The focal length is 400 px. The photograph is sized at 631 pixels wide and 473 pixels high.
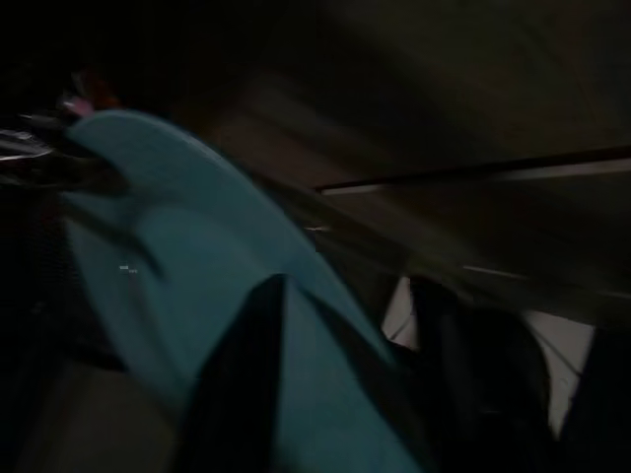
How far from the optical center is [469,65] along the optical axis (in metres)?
0.139

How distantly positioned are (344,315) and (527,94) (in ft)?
0.364

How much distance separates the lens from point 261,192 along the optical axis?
9.2cm

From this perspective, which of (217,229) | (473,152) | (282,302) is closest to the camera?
(282,302)

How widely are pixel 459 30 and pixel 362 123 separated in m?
0.089

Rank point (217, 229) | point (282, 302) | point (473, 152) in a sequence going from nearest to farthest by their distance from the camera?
point (282, 302), point (217, 229), point (473, 152)

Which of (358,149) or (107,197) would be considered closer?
(107,197)

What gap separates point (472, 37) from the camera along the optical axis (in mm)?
126

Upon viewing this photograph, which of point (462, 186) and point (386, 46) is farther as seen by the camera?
point (462, 186)

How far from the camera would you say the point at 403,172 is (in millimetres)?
259

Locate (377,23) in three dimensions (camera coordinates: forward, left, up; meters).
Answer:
(0.136, -0.021, 0.071)

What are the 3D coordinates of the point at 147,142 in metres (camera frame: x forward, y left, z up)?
(0.114, 0.048, 0.025)

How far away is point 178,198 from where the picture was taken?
0.459 feet

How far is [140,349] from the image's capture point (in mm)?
218

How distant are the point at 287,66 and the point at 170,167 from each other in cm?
9.1

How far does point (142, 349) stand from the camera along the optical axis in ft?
0.711

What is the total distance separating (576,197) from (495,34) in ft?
0.387

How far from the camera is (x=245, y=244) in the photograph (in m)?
0.129

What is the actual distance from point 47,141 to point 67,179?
0.047ft

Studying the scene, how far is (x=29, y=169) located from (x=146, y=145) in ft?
0.190

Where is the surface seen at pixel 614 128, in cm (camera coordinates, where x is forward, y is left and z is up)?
(14.1, -10.6, 3.6)

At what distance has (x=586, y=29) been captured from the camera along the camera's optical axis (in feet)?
0.357

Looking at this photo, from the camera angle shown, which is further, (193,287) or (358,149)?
(358,149)
